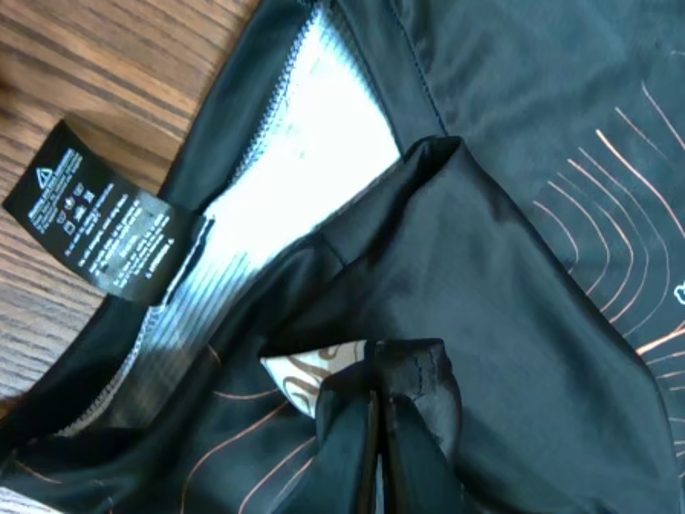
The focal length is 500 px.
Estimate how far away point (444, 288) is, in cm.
17.3
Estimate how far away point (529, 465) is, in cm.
19.4
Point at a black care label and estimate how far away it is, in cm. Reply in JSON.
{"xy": [118, 236], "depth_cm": 12.9}
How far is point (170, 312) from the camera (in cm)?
15.1
